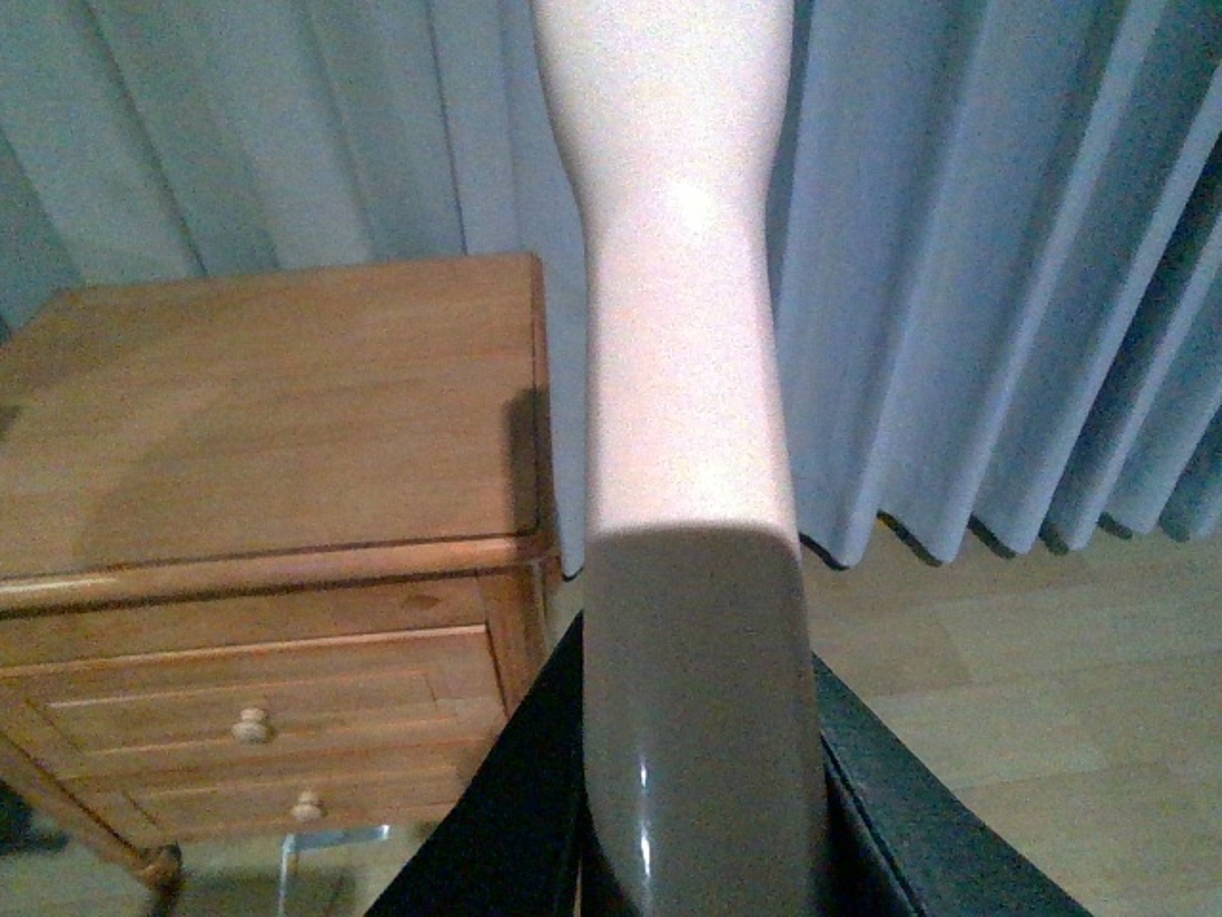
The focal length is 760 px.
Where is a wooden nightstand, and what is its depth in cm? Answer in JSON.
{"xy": [277, 482], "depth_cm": 50.3}
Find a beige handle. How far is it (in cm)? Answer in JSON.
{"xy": [252, 730], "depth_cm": 57.2}
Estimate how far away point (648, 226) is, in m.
0.092
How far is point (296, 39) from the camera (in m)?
0.633
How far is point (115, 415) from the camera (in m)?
0.571
